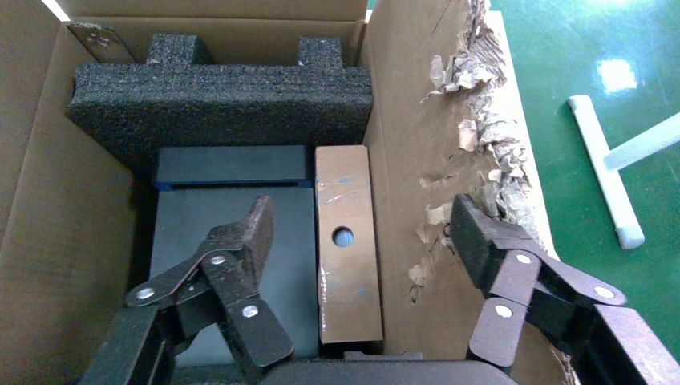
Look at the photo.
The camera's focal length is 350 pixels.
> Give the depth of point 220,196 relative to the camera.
385 millimetres
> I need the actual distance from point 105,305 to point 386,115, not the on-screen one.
342 millimetres
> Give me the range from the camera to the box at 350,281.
313 millimetres
